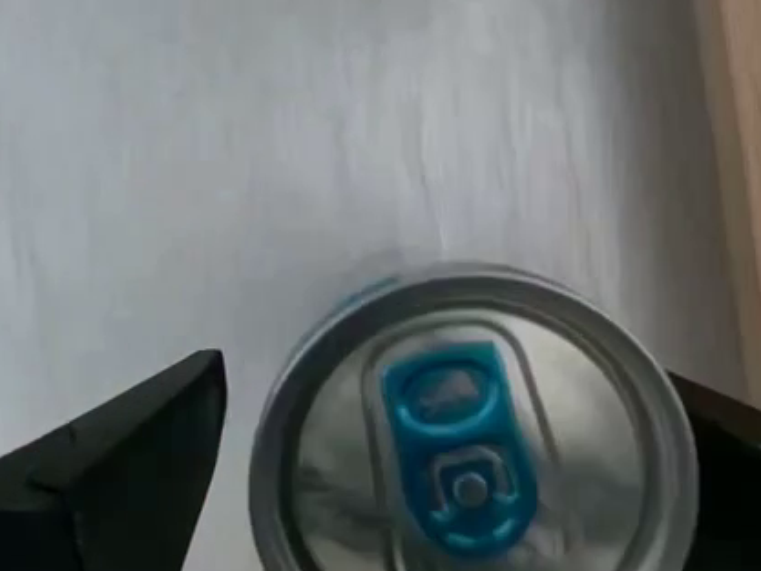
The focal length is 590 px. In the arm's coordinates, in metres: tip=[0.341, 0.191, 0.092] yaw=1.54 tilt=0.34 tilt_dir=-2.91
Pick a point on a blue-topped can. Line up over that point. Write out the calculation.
Blue-topped can: pixel (477, 473)
Spot straight below the gripper: (417, 384)
Offset right in the picture ≈ 0.007 m
Offset up in the picture ≈ -0.002 m
Picture right, in the arm's axes = (cos(yaw), sin(yaw)) = (cos(1.54), sin(1.54)) = (0.031, 1.000)
Picture up, in the arm's axes = (-sin(yaw), cos(yaw)) = (-1.000, 0.031)
Move = offset right × picture right + offset up × picture up = 0.007 × (0.031, 1.000) + (-0.002) × (-1.000, 0.031) = (0.002, 0.007) m
Goal = tip + move = (0.341, 0.191) + (0.002, 0.007) = (0.343, 0.198) m
Length of the move = √(0.002² + 0.007²) = 0.007 m
Lined up already (within 0.02 m)? 0.007 < 0.02, so yes
